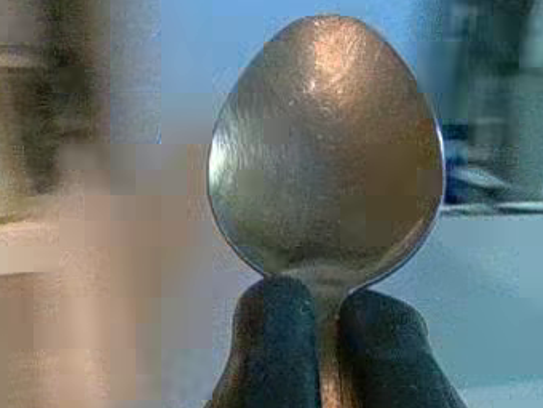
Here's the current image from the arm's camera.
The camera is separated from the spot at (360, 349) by 8.0 cm.
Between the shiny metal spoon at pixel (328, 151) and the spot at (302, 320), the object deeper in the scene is the shiny metal spoon at pixel (328, 151).
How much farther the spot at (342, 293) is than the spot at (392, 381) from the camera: 3.9 cm.
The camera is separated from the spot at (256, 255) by 12.0 cm.
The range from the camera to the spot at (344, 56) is 13.1 cm.
